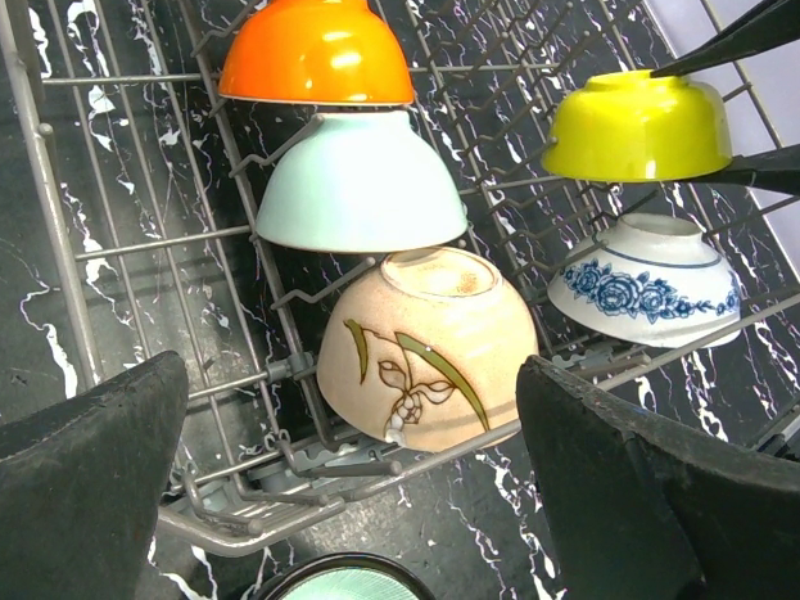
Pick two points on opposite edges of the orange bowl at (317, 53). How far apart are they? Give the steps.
Real span ≈ 9.5 cm
Edge pixels: (233, 43), (401, 50)
Span in pixels = √((401 − 233)² + (50 − 43)²) = 168 px
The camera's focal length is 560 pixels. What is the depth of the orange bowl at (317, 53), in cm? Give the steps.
Depth = focal length × real span ÷ span in pixels = 560 × 9.5 ÷ 168 = 31.7 cm
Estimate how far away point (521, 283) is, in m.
0.464
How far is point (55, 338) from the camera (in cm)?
30.7
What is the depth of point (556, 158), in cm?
34.4
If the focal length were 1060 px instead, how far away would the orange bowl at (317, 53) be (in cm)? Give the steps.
Depth = focal length × real span ÷ span in pixels = 1060 × 9.5 ÷ 168 = 59.9 cm
